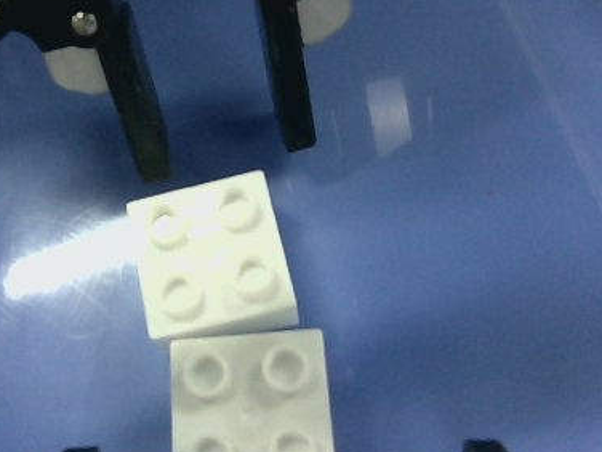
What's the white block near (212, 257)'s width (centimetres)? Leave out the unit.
3.0
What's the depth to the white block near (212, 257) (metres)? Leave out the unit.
0.156
